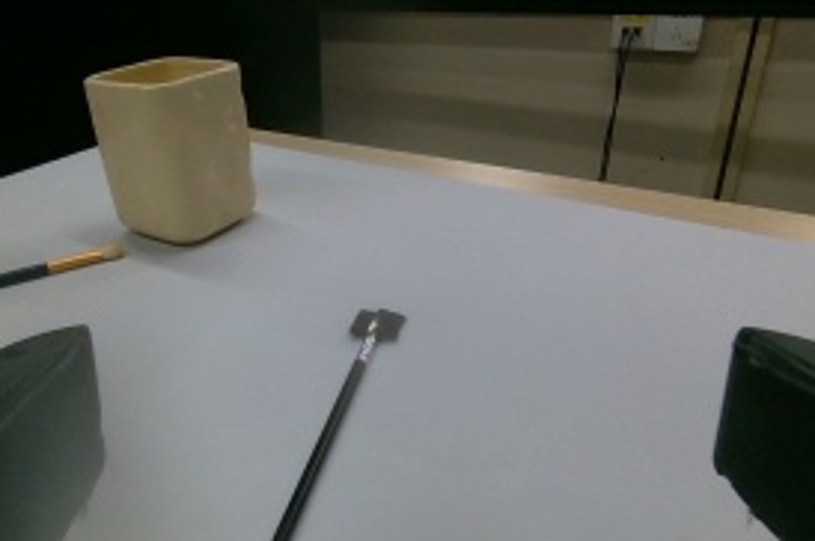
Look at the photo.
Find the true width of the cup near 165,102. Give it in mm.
~98 mm.
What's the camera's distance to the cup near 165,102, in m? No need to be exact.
~0.39 m.
